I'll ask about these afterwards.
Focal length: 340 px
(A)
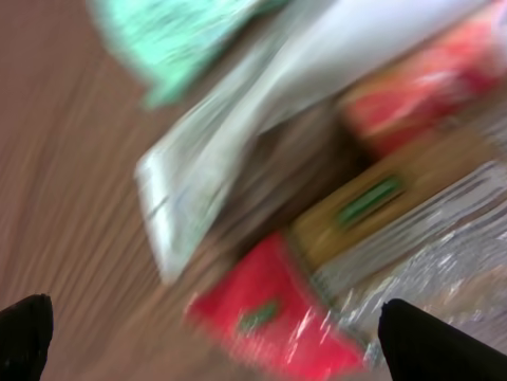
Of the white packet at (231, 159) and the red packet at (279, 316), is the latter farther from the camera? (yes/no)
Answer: no
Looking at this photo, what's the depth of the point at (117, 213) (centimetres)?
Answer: 21.6 centimeters
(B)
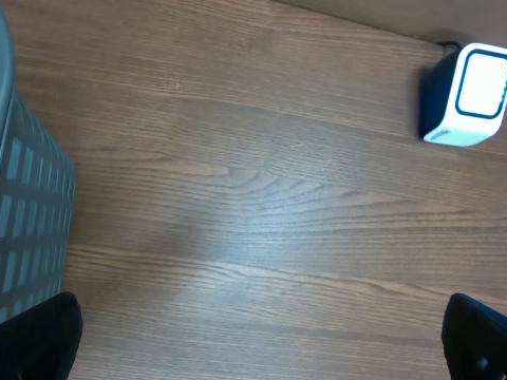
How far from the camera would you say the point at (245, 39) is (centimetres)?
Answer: 49.1 centimeters
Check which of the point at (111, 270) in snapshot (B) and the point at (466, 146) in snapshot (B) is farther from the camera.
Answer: the point at (466, 146) in snapshot (B)
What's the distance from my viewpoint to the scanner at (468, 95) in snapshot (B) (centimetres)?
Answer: 46.3 centimeters
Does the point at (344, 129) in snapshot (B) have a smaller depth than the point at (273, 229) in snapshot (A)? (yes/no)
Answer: no
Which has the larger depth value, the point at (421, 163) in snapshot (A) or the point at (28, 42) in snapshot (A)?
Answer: the point at (28, 42) in snapshot (A)
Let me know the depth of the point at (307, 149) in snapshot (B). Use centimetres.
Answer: 48.8 centimeters
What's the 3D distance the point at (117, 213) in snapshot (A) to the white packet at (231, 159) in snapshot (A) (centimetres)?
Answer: 8.8 centimeters
